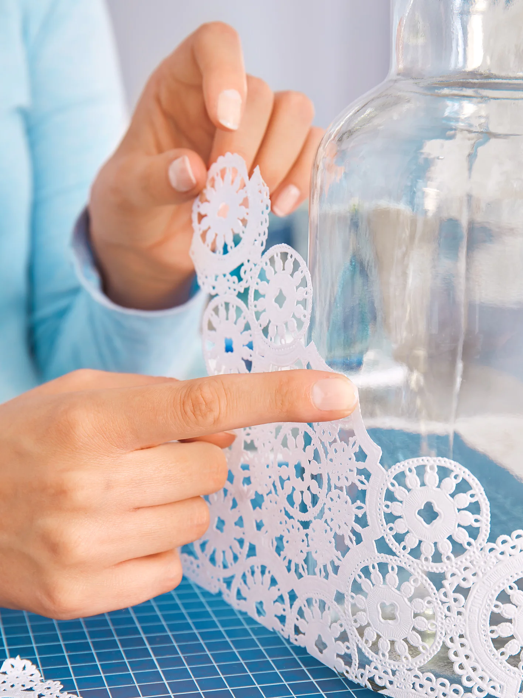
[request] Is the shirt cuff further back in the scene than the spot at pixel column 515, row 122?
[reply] Yes
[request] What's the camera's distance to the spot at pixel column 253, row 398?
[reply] 0.267 meters
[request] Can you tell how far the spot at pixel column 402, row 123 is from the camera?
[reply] 0.259 meters
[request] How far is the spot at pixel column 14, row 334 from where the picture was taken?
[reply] 0.513 meters
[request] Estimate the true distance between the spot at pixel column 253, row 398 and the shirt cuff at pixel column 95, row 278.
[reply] 0.185 meters
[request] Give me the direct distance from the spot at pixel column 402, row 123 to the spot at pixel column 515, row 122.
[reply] 0.028 meters
